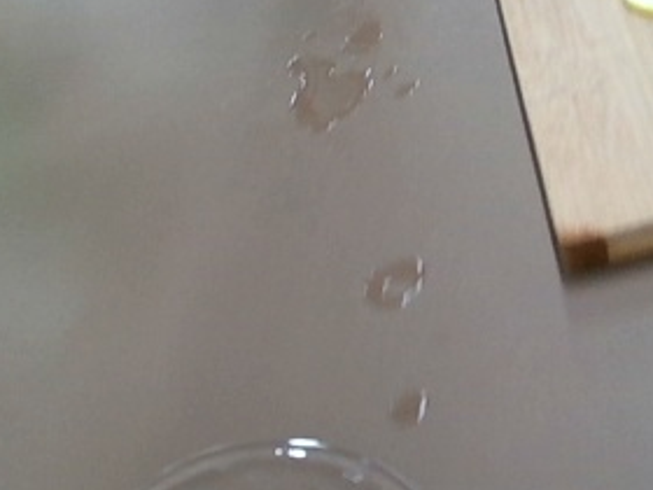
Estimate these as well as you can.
Can you tell how far the spot at (458, 484) is from the camera? No need to be exact.
=> 0.28 m
Who is nearer to the camera, the spot at (591, 404) or the spot at (131, 400)?
=> the spot at (591, 404)
Has the spot at (325, 24) got more than 0.8 m of space between it and the camera? Write 1 for yes and 0 for no.
=> 0
Is it the case that the spot at (222, 323) is closer to the camera than the spot at (85, 199)? Write 1 for yes and 0 for no.
=> 1
depth of the spot at (346, 271)
No need to be exact.
=> 0.38 m
